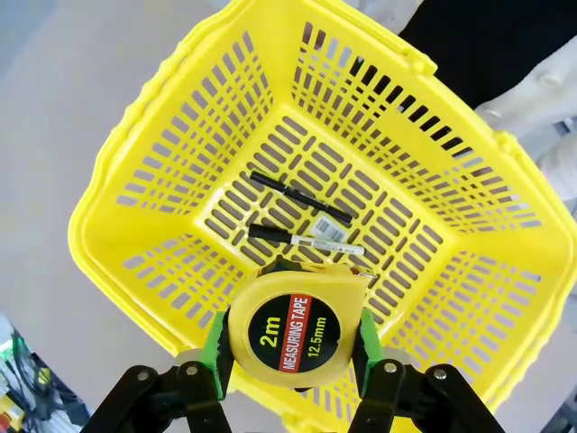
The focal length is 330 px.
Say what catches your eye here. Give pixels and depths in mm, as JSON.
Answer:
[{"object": "round yellow tape measure", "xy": [290, 333], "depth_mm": 131}]

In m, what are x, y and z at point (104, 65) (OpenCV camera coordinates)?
(-0.265, -0.228, 0.380)

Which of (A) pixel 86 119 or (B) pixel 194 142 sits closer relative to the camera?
(B) pixel 194 142

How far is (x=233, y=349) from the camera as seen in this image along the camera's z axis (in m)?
0.132

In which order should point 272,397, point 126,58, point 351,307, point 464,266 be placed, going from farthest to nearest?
1. point 126,58
2. point 464,266
3. point 272,397
4. point 351,307

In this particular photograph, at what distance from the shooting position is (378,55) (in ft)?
0.666

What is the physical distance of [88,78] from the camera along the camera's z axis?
381 millimetres

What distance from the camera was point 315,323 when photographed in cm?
13.1

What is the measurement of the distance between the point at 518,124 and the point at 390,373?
35.2 centimetres

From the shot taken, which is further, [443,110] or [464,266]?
[464,266]

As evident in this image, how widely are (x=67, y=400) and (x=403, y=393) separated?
0.742m

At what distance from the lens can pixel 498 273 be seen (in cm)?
28.2

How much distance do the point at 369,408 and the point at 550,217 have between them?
0.228 m

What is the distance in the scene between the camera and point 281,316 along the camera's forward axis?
0.426ft

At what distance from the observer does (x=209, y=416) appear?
82mm

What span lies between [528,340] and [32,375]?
0.869m

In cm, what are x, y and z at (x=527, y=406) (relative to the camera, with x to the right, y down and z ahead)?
(41.8, 31.9, 39.7)

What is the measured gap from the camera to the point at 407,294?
383 millimetres
